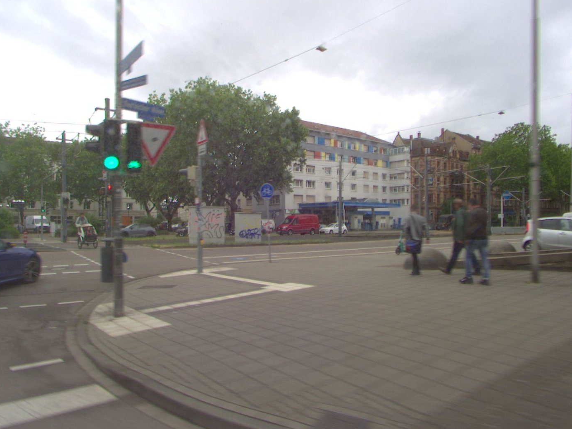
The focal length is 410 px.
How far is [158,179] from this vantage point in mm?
62789

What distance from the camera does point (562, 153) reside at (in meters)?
84.7

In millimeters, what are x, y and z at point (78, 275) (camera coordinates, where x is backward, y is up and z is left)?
(-11510, -1717, 6146)

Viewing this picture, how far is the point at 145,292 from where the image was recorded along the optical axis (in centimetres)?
903

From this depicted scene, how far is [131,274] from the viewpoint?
12005 mm

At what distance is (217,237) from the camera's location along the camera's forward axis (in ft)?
75.9

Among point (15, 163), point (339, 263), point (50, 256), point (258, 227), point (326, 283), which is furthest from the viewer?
point (15, 163)

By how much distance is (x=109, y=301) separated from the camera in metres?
8.10

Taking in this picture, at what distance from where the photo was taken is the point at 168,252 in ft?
62.7

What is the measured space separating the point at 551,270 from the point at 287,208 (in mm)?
66023

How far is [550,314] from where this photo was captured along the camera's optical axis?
610cm

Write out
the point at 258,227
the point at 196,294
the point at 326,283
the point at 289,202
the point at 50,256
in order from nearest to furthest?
the point at 196,294
the point at 326,283
the point at 50,256
the point at 258,227
the point at 289,202

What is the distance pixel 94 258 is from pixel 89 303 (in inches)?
346

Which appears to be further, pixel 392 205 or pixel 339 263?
pixel 392 205

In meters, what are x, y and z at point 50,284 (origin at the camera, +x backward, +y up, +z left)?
(-9.75, -1.71, 5.96)

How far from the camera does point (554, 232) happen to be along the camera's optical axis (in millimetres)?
17470

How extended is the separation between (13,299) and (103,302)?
2.03 m

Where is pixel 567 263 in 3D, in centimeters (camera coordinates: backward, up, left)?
(-1024, -112, -668)

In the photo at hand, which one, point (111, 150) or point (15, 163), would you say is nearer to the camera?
point (111, 150)

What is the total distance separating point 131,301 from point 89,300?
1037 mm

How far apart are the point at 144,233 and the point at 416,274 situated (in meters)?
32.4

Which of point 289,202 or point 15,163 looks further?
point 289,202

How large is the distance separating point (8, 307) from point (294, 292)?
560cm
